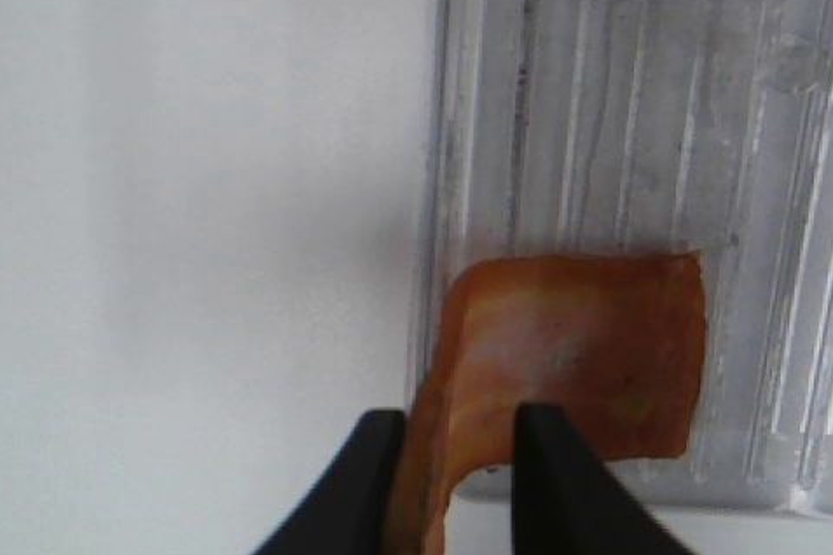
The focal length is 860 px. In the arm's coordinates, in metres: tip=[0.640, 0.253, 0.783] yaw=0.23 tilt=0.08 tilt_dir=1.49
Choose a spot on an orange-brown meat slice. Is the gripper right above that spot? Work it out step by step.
Orange-brown meat slice: pixel (573, 349)
Going straight down, the gripper lands at: (445, 337)
Gap right in the picture: about 0.025 m
Gap up in the picture: about -0.003 m
Picture right, in the arm's axes = (cos(yaw), sin(yaw)) = (cos(0.23), sin(0.23)) = (0.974, 0.228)
Picture up, in the arm's axes = (-sin(yaw), cos(yaw)) = (-0.228, 0.974)
Move = gap right * picture right + gap up * picture up = 0.025 * (0.974, 0.228) + (-0.003) * (-0.228, 0.974) = (0.025, 0.003) m
Target = tip + move = (0.640, 0.253) + (0.025, 0.003) = (0.665, 0.256) m
Distance to move = sqrt(0.025^2 + 0.003^2) = 0.025 m
Lined up (within 0.02 m)? 0.025 >= 0.02, so no
